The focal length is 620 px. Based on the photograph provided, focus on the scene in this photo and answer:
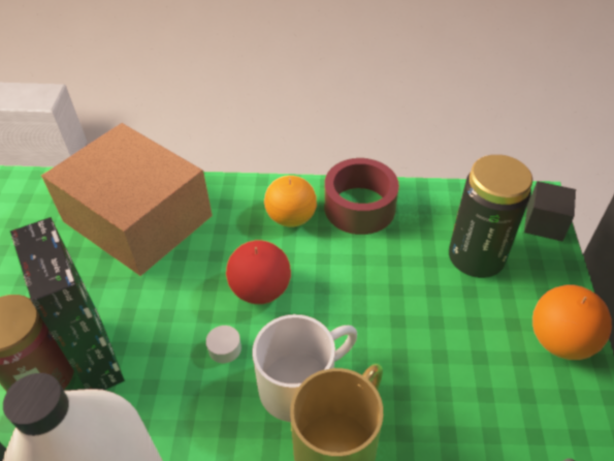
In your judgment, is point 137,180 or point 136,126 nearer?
point 137,180

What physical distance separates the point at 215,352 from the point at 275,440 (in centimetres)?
11.7

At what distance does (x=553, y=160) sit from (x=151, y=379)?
163.1 cm

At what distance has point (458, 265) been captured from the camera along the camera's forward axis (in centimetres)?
77.3

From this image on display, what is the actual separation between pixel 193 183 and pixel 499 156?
14.76 inches

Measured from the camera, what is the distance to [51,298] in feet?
1.812

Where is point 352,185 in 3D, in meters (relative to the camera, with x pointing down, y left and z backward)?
(-0.064, -0.065, -0.879)

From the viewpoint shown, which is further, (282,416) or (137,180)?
(137,180)

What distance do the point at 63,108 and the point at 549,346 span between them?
1.604 meters

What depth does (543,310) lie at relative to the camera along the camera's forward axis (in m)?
0.674

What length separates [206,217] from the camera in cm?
84.4

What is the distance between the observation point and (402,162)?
76.78 inches

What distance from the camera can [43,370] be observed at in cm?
64.0

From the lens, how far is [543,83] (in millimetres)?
2220

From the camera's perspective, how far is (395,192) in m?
0.811

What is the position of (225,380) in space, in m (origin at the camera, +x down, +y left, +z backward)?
(0.167, 0.090, -0.691)
